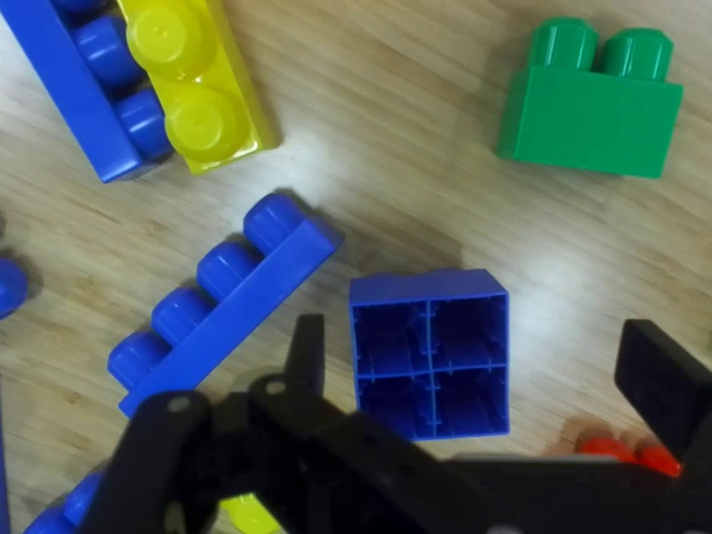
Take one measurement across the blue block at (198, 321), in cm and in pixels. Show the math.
Actual span ≈ 12.1 cm
Edges: (128, 390), (307, 216)
Span in pixels = √((307 - 128)² + (390 - 216)²) = 250 px
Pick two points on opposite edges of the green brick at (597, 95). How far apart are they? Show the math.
Actual span ≈ 6.8 cm
Edges: (510, 84), (678, 107)
Span in pixels = √((678 - 510)² + (107 - 84)²) = 170 px
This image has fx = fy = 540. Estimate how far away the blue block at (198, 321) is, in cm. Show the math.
Distance from the camera = focal length · actual span / span in pixels = 540 · 12.1 / 250 = 26.1 cm
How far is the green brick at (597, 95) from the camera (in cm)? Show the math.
Distance from the camera = focal length · actual span / span in pixels = 540 · 6.8 / 170 = 21.6 cm
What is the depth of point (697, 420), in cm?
12.5
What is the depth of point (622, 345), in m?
0.160
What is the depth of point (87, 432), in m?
0.296
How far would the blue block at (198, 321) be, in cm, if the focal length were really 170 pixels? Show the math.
Distance from the camera = focal length · actual span / span in pixels = 170 · 12.1 / 250 = 8.2 cm
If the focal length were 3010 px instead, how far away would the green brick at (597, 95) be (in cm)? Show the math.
Distance from the camera = focal length · actual span / span in pixels = 3010 · 6.8 / 170 = 120.4 cm
